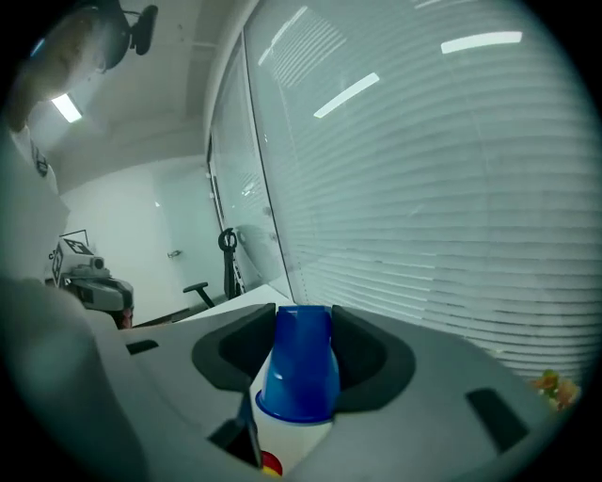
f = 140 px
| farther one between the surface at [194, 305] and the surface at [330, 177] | the surface at [194, 305] |
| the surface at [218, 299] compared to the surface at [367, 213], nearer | the surface at [367, 213] |
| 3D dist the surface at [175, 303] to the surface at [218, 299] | 0.70m |
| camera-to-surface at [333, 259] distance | 0.36m |
